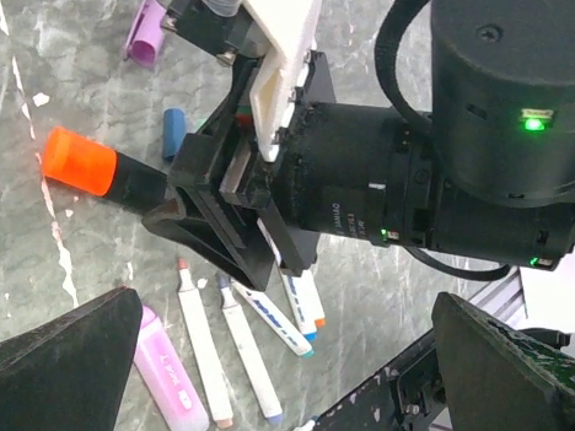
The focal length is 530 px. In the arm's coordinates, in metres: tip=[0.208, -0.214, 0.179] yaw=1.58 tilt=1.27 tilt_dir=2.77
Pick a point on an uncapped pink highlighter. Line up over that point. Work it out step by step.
Uncapped pink highlighter: at (170, 377)
Spot straight below the gripper: (24, 316)
Offset right in the image ≈ 0.078 m
Offset up in the image ≈ -0.031 m
Image right, in the arm's axes = (cos(yaw), sin(yaw)) = (cos(1.58), sin(1.58)) = (-0.009, 1.000)
Image up, in the arm's axes = (-sin(yaw), cos(yaw)) = (-1.000, -0.009)
Move = offset right × image right + offset up × image up = 0.078 × (-0.009, 1.000) + (-0.031) × (-1.000, -0.009) = (0.030, 0.078) m
Goal = tip + move = (0.208, -0.214) + (0.030, 0.078) = (0.238, -0.136) m
Length of the move = √(0.030² + 0.078²) = 0.084 m
Lined up already (within 0.02 m)? 0.084 ≥ 0.02, so no
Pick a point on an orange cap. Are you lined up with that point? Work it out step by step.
Orange cap: at (79, 161)
Spot straight below the gripper: (24, 316)
Offset right in the image ≈ 0.010 m
Offset up in the image ≈ 0.078 m
Image right, in the arm's axes = (cos(yaw), sin(yaw)) = (cos(1.58), sin(1.58)) = (-0.009, 1.000)
Image up, in the arm's axes = (-sin(yaw), cos(yaw)) = (-1.000, -0.009)
Move = offset right × image right + offset up × image up = 0.010 × (-0.009, 1.000) + 0.078 × (-1.000, -0.009) = (-0.078, 0.009) m
Goal = tip + move = (0.208, -0.214) + (-0.078, 0.009) = (0.130, -0.205) m
Length of the move = √((-0.078)² + 0.009²) = 0.079 m
Lined up (within 0.02 m)? 0.079 ≥ 0.02, so no
